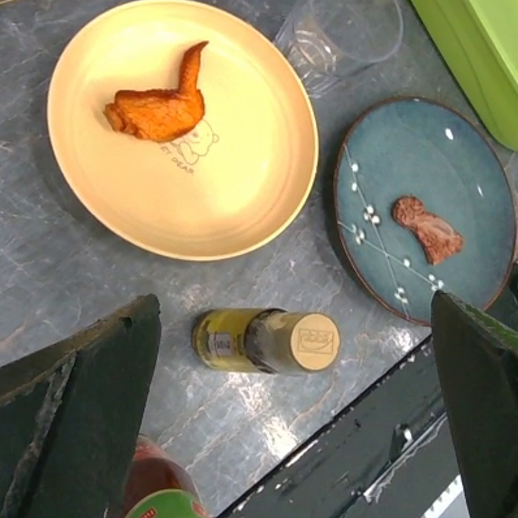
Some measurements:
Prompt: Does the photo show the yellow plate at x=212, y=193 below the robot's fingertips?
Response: Nope.

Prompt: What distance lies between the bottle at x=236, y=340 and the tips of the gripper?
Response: roughly 15.4cm

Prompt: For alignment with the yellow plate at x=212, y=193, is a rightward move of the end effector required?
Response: nope

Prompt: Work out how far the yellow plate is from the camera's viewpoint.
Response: Close to 39.3cm.

